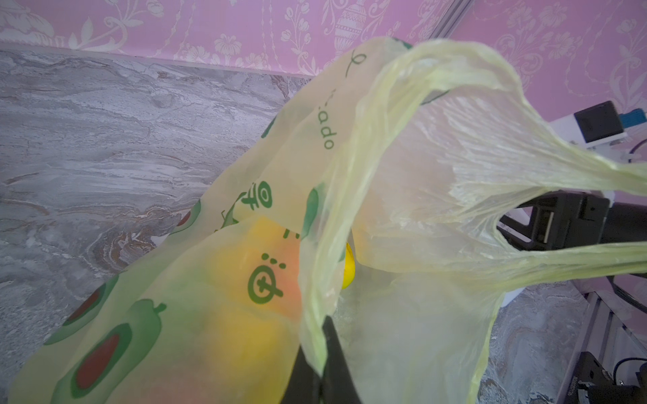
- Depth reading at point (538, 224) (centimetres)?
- 20.4 centimetres
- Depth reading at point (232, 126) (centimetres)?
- 37.7 centimetres
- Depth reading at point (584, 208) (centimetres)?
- 18.5 centimetres
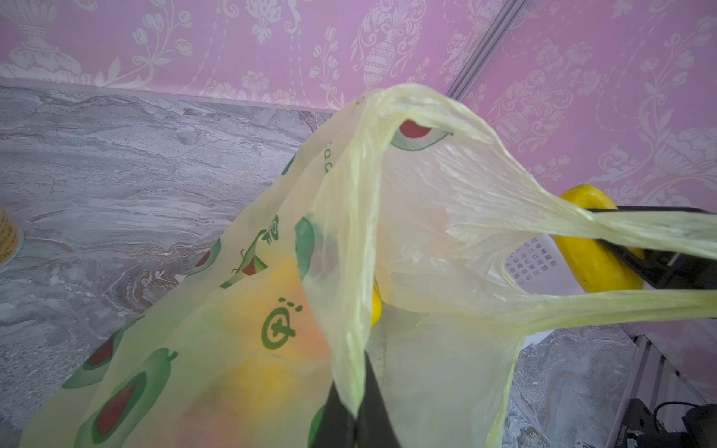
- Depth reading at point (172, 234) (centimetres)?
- 29.0 centimetres
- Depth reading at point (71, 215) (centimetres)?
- 26.1 centimetres
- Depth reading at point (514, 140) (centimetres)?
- 70.1 centimetres
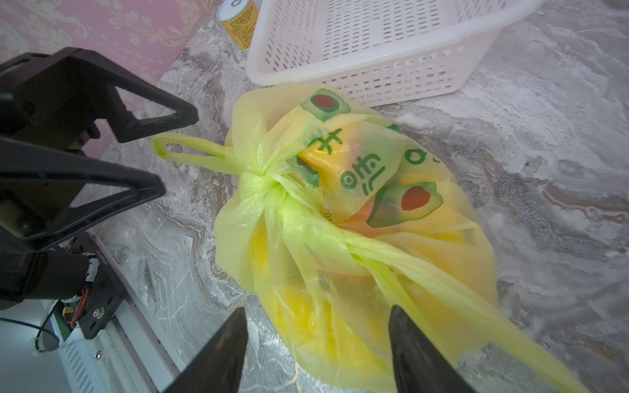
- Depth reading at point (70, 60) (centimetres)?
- 15.6 centimetres
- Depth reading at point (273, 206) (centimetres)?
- 15.0 centimetres
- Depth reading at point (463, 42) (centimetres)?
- 18.5 centimetres
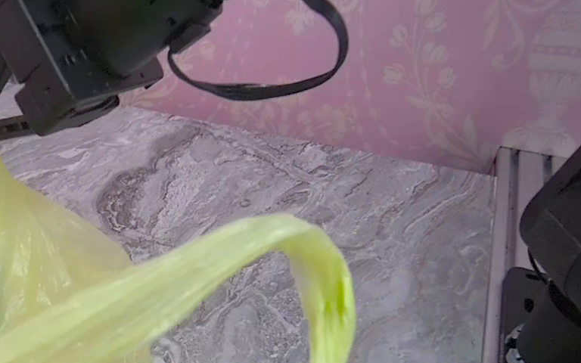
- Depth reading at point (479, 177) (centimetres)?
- 63.5 centimetres
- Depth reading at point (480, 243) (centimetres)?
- 54.2 centimetres
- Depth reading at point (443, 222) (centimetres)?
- 56.3 centimetres
